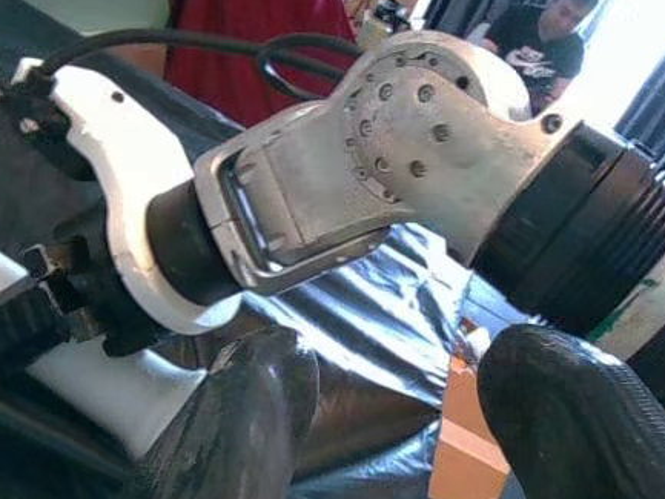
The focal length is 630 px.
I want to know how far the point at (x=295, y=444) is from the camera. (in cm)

8.4

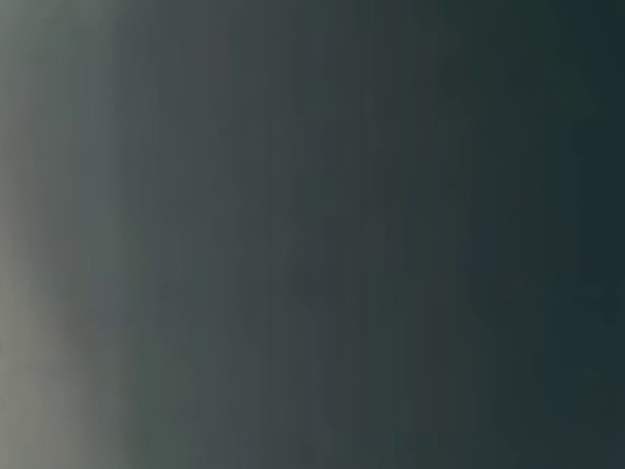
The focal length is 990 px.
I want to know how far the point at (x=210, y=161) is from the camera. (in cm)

4.5

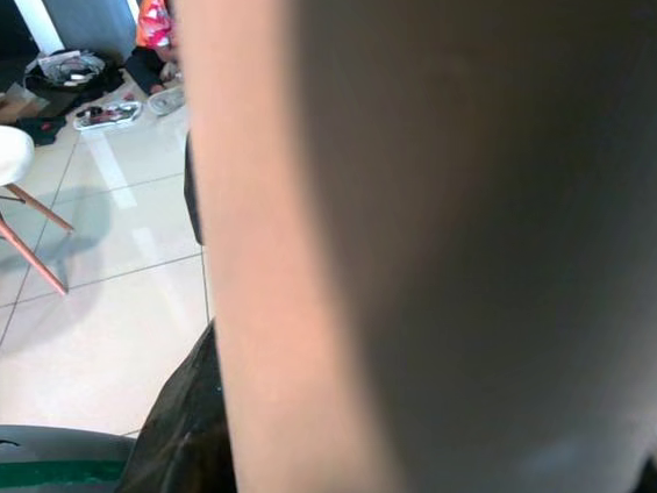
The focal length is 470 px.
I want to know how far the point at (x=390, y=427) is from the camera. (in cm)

6.0

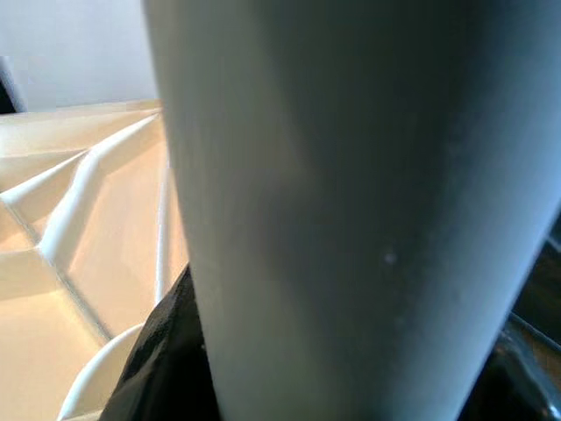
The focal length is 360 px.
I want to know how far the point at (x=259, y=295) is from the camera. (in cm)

5.2

